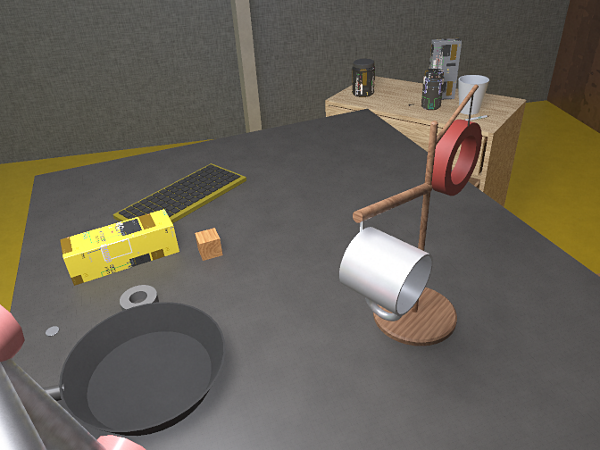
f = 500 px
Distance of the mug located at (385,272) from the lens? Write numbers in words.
Fifty-five centimetres.
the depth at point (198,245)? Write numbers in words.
Ninety-nine centimetres.
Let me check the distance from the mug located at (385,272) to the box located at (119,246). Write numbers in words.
Fifty-nine centimetres.
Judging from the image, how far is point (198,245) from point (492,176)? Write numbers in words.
One hundred four centimetres.
